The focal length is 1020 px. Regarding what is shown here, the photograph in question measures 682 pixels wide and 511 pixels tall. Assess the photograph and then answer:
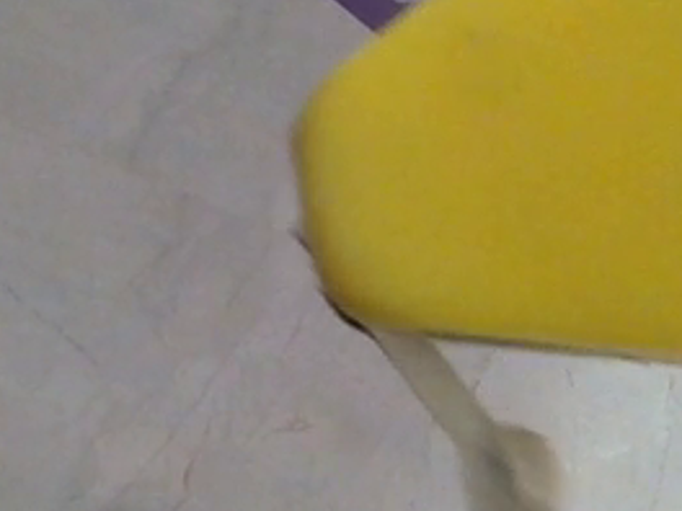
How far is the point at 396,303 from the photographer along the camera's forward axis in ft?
0.20

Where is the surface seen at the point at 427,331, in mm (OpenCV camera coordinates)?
(5, 5, 61)

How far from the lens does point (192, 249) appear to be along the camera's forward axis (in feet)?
1.26

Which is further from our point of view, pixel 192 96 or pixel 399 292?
pixel 192 96

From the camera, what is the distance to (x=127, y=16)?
0.45 metres

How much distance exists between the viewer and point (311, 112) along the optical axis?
0.06 m

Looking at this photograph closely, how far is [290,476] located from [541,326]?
297 mm

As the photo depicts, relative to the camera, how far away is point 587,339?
56 millimetres

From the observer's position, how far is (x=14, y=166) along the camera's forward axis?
0.36 metres

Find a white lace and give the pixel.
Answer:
(489, 486)

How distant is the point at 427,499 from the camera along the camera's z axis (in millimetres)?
370

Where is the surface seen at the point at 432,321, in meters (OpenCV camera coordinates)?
(0.005, 0.004, 0.060)

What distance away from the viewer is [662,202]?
52 mm

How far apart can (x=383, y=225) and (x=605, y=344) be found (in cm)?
1.5

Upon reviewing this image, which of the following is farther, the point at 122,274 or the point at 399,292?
the point at 122,274

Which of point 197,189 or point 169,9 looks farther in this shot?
point 169,9

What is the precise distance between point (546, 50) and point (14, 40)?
0.39 meters

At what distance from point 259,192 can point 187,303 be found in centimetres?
7.6
